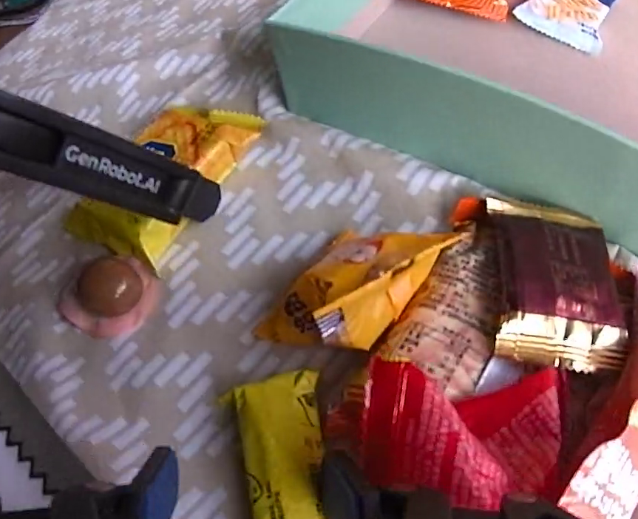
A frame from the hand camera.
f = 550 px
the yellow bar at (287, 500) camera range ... 0.16 metres
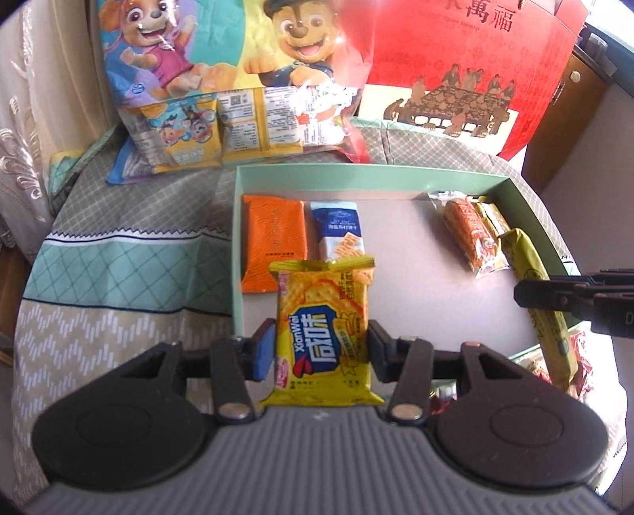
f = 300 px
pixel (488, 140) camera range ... 0.52 metres
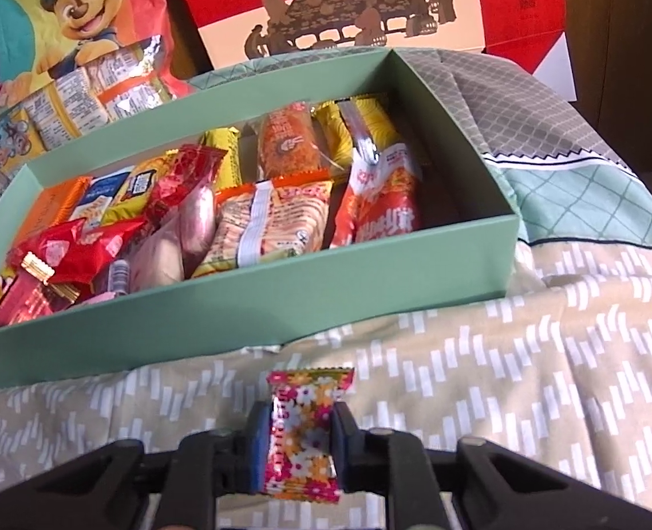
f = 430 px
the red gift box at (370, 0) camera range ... 0.45 metres
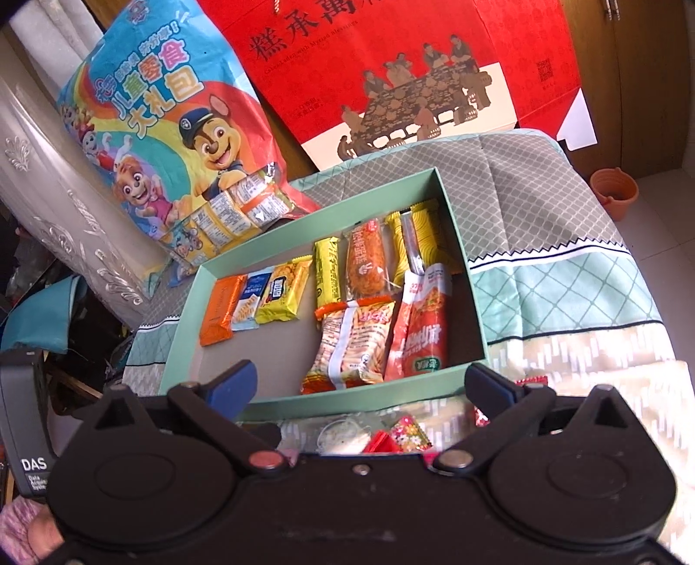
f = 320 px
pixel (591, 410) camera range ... 0.06 metres
